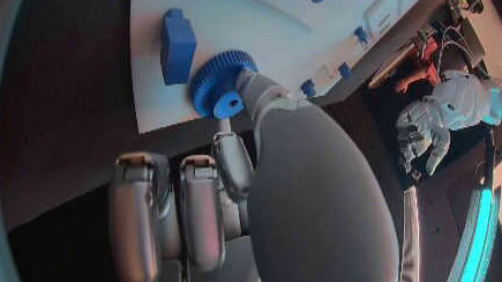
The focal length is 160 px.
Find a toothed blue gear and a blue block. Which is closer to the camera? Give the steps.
Toothed blue gear: pixel (212, 91), depth ≈ 12.6 cm
Blue block: pixel (178, 38), depth ≈ 5.5 cm
Depths: 5.5 < 12.6
Closer: blue block
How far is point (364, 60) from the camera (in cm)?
33.2
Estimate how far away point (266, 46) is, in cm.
12.4
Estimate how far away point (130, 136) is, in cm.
11.7
